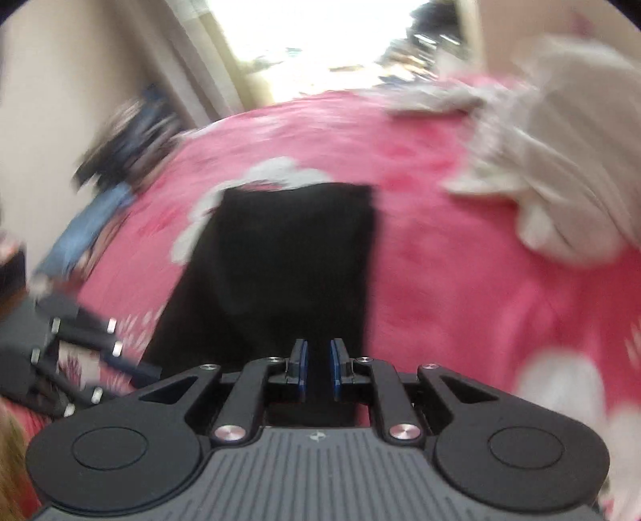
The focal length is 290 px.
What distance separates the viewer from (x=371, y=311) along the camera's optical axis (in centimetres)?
24.4

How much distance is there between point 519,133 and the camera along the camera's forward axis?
22.8 cm

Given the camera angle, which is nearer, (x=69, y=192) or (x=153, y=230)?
(x=153, y=230)

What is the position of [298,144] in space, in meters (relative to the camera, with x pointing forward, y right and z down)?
(0.509, -0.035, -0.237)

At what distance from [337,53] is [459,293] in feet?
8.234

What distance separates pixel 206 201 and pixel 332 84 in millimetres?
2264

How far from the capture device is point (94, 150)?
0.590 meters

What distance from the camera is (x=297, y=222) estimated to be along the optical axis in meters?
0.315

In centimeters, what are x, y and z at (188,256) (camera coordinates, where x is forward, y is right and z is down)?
(37.5, -17.4, -2.4)

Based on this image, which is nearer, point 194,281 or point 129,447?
point 129,447

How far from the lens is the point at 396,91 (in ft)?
1.747

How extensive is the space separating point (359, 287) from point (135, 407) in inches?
8.19

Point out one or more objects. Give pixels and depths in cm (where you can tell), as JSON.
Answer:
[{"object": "black garment", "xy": [281, 273], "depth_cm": 27.5}, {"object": "bright window", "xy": [321, 40]}]

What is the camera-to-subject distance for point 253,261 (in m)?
0.302

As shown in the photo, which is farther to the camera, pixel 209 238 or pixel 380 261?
pixel 209 238

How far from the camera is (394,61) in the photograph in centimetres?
176.8

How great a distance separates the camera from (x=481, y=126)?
1.089ft

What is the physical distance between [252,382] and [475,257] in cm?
23.3
